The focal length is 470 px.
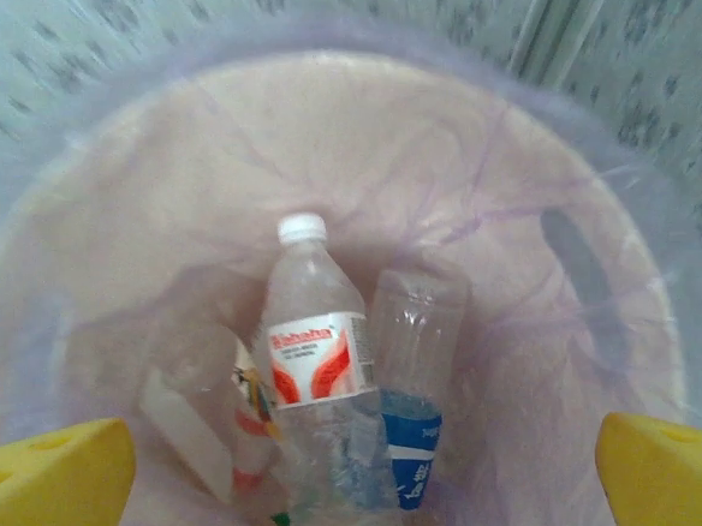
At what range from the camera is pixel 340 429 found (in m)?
0.267

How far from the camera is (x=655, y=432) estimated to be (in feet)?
0.258

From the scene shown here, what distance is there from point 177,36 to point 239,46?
0.201 metres

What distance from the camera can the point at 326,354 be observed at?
0.882ft

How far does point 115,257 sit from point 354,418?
154 mm

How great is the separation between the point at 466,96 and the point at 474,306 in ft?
0.473

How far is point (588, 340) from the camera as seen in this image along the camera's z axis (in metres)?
0.205

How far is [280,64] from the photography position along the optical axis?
22.7 cm

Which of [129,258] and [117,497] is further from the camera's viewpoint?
[129,258]

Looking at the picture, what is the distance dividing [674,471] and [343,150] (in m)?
0.229

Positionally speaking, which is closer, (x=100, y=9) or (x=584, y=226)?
(x=584, y=226)

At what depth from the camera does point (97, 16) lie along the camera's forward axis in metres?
0.358

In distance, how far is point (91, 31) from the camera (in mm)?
368

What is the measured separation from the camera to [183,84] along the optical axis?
8.46 inches

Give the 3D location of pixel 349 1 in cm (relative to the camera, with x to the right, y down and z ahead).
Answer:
(-0.1, -21.9, 39.0)

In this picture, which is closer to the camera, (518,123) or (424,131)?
(518,123)

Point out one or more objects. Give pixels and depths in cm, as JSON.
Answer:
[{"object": "bin", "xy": [492, 130], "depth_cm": 22.3}]

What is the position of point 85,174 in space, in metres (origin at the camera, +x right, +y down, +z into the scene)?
(-0.116, -0.039, 0.206)
